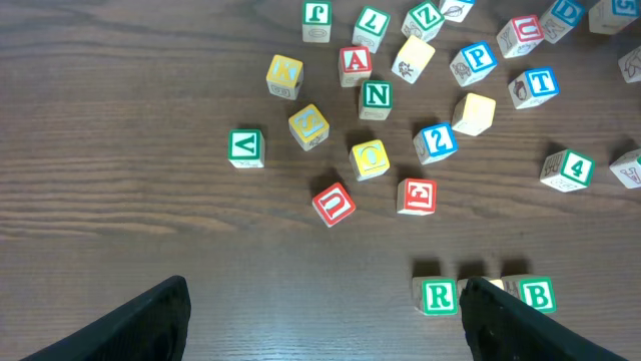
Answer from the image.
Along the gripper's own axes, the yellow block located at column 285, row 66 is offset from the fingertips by 3.7 centimetres left, 3.1 centimetres up and 27.2 centimetres forward.
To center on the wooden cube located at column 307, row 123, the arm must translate left.
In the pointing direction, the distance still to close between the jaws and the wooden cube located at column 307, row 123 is 23.6 centimetres.
